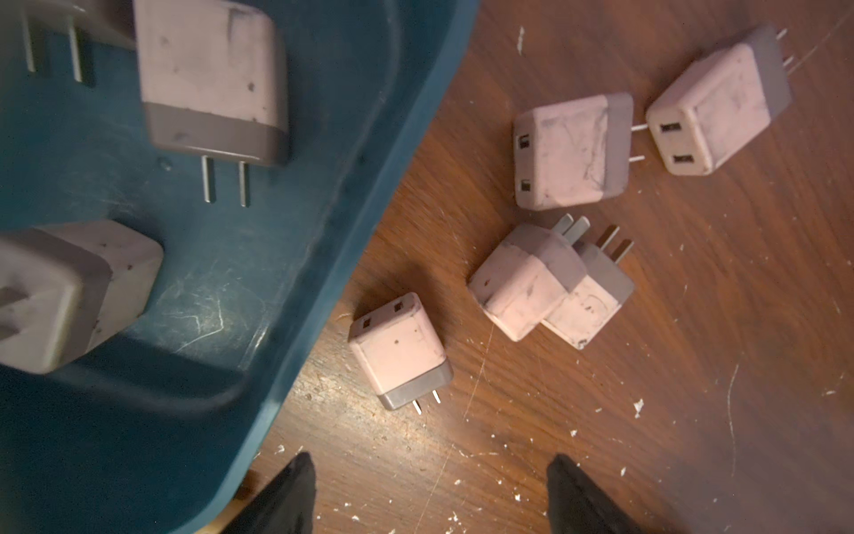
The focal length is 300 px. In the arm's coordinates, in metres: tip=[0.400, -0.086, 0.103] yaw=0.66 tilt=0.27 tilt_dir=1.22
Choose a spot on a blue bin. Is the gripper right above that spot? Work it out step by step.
Blue bin: pixel (138, 416)
Spot straight below the gripper: (400, 350)
Error right in the picture ≈ -0.130 m
Error up in the picture ≈ -0.030 m
Picture right, in the arm's axes = (cos(yaw), sin(yaw)) = (cos(0.66), sin(0.66)) = (0.790, 0.613)
Picture up, in the arm's axes = (-sin(yaw), cos(yaw)) = (-0.613, 0.790)
Move = error right · picture right + error up · picture up = -0.130 · (0.790, 0.613) + (-0.030) · (-0.613, 0.790) = (-0.084, -0.103) m
Goal = tip + move = (0.400, -0.086) + (-0.084, -0.103) = (0.316, -0.189) m
Distance to move = √((-0.084)² + (-0.103)²) = 0.133 m
Lined up (within 0.02 m)? 0.133 ≥ 0.02, so no
